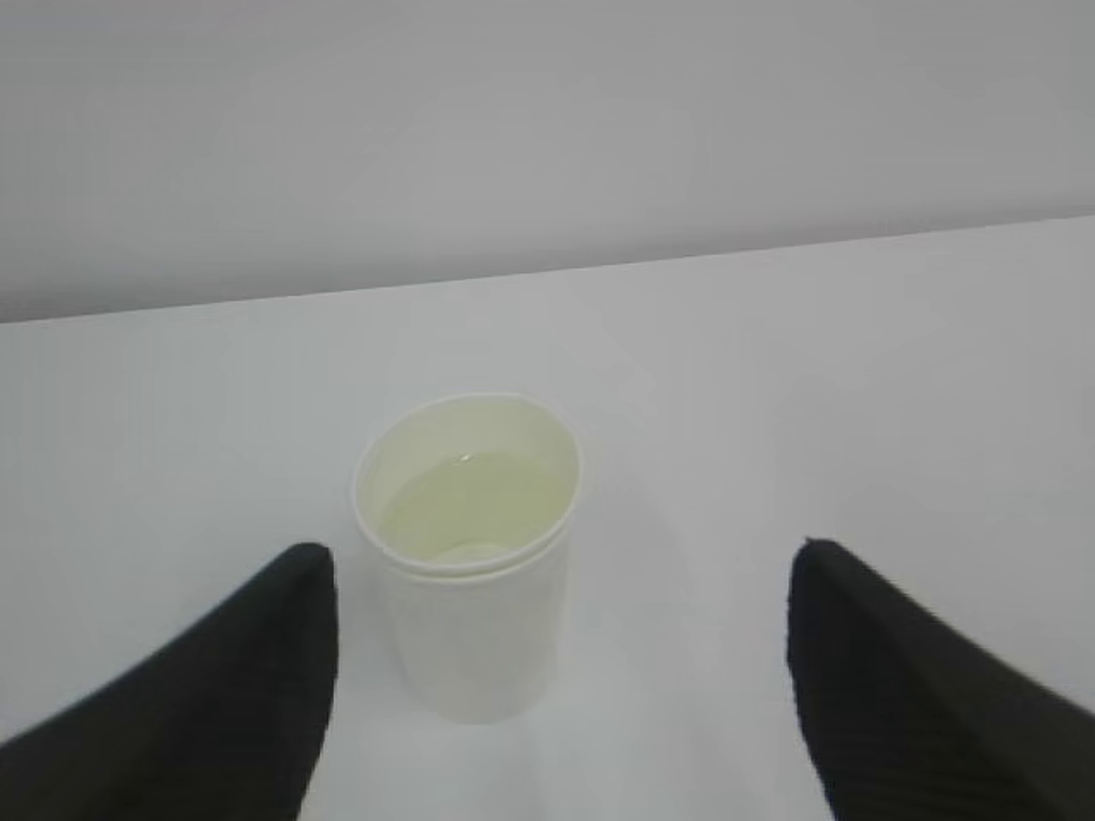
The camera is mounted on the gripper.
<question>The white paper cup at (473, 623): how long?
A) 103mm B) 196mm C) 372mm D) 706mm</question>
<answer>A</answer>
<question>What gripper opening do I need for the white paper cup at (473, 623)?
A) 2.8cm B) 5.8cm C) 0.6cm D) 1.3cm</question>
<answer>B</answer>
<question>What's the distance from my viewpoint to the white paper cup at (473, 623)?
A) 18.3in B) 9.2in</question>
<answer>B</answer>
